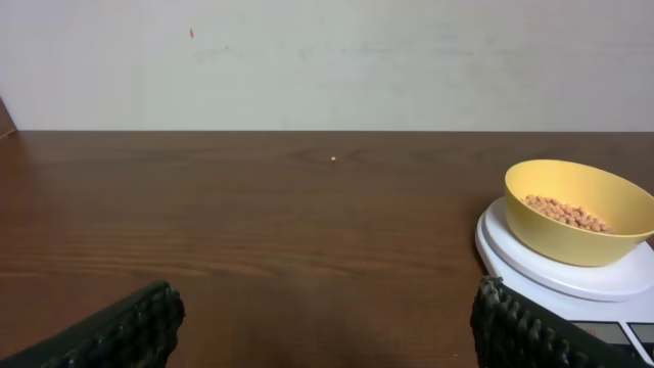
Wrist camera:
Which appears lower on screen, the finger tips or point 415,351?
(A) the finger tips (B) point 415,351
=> B
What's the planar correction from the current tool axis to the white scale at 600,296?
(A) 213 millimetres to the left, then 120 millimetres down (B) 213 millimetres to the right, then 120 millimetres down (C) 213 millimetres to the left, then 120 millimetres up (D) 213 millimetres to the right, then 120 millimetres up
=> B
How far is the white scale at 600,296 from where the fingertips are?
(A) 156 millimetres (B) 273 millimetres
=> B
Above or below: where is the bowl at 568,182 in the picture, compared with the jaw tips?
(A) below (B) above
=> B
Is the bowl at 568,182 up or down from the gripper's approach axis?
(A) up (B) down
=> B
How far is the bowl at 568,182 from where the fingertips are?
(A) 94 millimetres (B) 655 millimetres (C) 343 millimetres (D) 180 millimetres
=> C
